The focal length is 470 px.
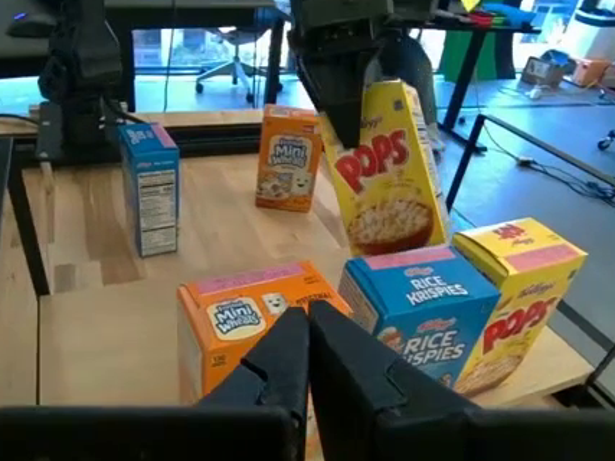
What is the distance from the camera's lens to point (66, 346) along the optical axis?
322 millimetres

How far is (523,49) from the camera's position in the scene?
15.422 ft

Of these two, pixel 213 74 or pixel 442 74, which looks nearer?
pixel 213 74

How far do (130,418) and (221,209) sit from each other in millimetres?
561

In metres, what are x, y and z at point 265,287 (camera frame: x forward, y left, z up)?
(0.221, 0.020, -0.027)

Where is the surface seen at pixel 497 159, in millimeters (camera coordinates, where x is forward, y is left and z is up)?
(3241, -1253, 472)

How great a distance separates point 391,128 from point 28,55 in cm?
81.6

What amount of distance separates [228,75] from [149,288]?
3487 millimetres

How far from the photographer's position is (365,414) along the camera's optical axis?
63 mm

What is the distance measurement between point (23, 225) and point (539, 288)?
1.129 feet

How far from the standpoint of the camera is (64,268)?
450 mm

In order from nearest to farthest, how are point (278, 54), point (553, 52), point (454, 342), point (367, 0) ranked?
point (454, 342), point (367, 0), point (278, 54), point (553, 52)

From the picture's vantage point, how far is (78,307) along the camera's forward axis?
0.354m

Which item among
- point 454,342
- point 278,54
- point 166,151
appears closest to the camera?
point 454,342

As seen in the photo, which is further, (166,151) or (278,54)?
(278,54)

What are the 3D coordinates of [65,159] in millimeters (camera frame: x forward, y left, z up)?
(608, 329, 97)

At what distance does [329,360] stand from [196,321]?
132 mm

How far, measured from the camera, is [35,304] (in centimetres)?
40.0

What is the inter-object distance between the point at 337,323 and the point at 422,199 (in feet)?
0.895

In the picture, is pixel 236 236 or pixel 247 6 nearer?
pixel 236 236

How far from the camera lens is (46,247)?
1.551 feet

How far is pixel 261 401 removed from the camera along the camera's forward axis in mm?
61

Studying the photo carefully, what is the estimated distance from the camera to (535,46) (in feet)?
15.568
